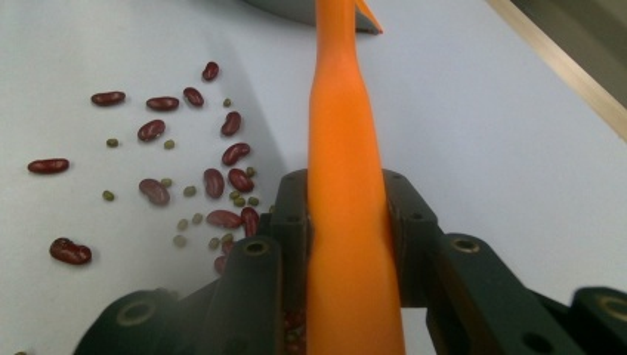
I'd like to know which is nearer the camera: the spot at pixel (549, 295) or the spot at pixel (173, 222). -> The spot at pixel (173, 222) sits closer.
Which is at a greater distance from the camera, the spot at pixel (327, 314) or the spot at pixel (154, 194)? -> It would be the spot at pixel (154, 194).
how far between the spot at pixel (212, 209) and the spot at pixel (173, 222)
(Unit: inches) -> I get 0.7 in.
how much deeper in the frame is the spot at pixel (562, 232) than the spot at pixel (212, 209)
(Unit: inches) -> 1.6 in farther.
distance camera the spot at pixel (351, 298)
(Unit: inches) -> Maybe 2.8 in.
